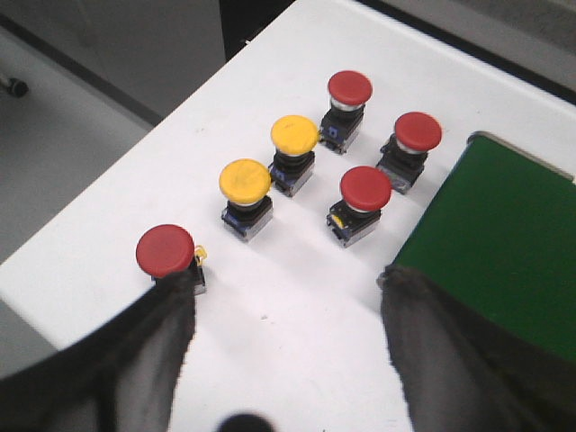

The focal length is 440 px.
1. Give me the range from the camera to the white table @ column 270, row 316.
In this image, the depth of the white table @ column 270, row 316 is roughly 13.8 inches.
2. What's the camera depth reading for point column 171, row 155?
Measured from the camera, point column 171, row 155 is 16.5 inches away.
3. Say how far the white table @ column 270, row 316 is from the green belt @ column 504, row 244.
The distance from the white table @ column 270, row 316 to the green belt @ column 504, row 244 is 7.1 inches.
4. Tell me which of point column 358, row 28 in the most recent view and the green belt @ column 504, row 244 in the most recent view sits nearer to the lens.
Of the two, point column 358, row 28 in the most recent view and the green belt @ column 504, row 244 in the most recent view, the one nearest the camera is the green belt @ column 504, row 244 in the most recent view.
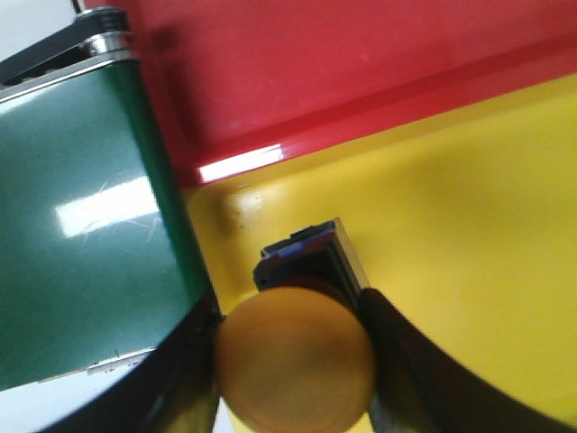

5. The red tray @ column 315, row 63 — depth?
In this image, the depth of the red tray @ column 315, row 63 is roughly 11.3 inches.
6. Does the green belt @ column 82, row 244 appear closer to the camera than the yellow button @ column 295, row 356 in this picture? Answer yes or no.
no
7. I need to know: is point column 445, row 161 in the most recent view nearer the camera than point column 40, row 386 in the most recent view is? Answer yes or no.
yes
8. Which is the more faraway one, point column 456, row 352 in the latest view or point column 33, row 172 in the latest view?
Comparing how far point column 456, row 352 in the latest view and point column 33, row 172 in the latest view are from the camera, the farther is point column 456, row 352 in the latest view.
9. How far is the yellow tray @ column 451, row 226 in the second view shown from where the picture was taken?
The yellow tray @ column 451, row 226 in the second view shown appears at a camera distance of 11.6 inches.
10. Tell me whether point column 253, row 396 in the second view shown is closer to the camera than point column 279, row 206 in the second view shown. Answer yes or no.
yes
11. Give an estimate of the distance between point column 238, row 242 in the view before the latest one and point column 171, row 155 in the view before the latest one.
The vector from point column 238, row 242 in the view before the latest one to point column 171, row 155 in the view before the latest one has a length of 4.4 inches.
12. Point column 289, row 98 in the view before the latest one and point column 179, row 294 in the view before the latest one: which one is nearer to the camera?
Comparing how far point column 289, row 98 in the view before the latest one and point column 179, row 294 in the view before the latest one are from the camera, the nearer is point column 179, row 294 in the view before the latest one.
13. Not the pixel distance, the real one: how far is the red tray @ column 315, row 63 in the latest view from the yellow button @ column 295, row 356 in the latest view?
Between the red tray @ column 315, row 63 in the latest view and the yellow button @ column 295, row 356 in the latest view, the distance is 9.1 inches.
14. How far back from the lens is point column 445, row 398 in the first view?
The z-distance from the camera to point column 445, row 398 in the first view is 3.4 inches.
